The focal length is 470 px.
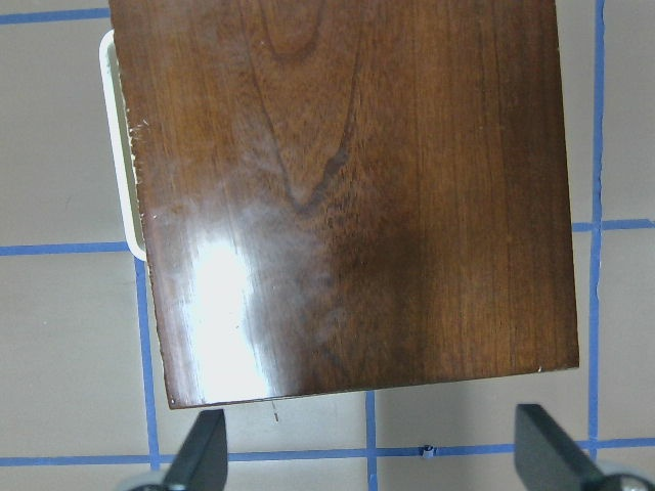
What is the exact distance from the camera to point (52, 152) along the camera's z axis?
50.3 centimetres

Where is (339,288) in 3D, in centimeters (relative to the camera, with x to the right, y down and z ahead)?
(0.6, 2.6, 29.2)

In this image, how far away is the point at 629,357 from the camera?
50.8 cm

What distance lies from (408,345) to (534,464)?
0.537 ft

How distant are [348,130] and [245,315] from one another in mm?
129

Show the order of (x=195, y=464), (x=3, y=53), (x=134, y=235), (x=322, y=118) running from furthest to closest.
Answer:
(x=3, y=53) → (x=134, y=235) → (x=322, y=118) → (x=195, y=464)

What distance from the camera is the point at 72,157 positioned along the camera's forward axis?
1.649ft

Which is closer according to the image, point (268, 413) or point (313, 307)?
point (313, 307)

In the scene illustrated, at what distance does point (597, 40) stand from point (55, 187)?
1.909 ft

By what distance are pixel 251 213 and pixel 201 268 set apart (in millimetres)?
46

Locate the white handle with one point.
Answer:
(116,153)

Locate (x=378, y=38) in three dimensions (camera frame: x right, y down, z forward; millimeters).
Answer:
(28, -122, 277)

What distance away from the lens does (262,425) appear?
0.521 meters

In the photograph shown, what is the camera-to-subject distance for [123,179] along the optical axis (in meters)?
0.357

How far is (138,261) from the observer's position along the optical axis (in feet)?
1.671

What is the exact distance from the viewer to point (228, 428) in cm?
52.2

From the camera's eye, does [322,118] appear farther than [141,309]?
No

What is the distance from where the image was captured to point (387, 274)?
29.1cm
